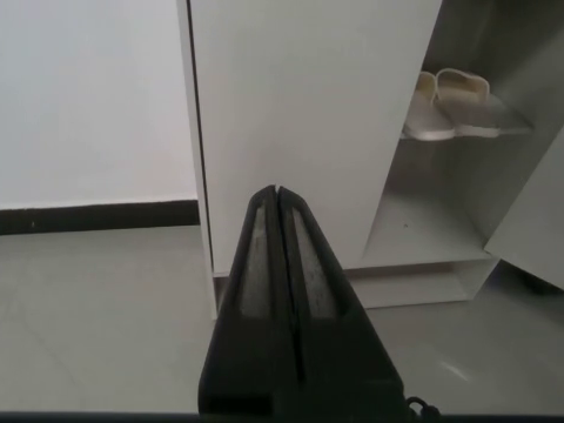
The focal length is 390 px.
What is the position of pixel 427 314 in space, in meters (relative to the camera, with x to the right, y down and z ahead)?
(0.251, 0.180, 0.694)

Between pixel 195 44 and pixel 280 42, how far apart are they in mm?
73

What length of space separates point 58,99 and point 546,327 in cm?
90.3

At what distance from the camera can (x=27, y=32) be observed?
1.696ft

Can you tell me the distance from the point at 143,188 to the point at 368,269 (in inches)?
17.63

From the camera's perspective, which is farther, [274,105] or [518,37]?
[518,37]

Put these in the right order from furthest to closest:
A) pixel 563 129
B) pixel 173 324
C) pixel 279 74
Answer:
pixel 173 324 > pixel 563 129 > pixel 279 74

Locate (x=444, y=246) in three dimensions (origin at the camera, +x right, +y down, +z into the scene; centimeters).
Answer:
(25.8, 5.6, 64.0)

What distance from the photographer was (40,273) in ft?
2.24

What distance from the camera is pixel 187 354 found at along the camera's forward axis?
0.60 metres

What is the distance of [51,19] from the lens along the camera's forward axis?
1.679 feet

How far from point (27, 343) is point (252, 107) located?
546mm

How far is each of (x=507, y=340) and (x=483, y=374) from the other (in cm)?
8.5

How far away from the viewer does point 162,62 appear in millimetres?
578

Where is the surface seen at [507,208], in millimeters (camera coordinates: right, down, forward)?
(330, -4, 598)

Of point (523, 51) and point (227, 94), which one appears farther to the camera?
point (523, 51)

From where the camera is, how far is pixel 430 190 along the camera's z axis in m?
0.73

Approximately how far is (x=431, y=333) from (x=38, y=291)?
0.70m

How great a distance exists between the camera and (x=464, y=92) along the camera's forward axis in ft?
1.89

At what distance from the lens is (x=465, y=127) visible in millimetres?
509

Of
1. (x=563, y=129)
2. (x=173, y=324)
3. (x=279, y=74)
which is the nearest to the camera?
(x=279, y=74)

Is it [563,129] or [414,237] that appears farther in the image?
[414,237]

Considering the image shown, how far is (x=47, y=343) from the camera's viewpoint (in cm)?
59.2
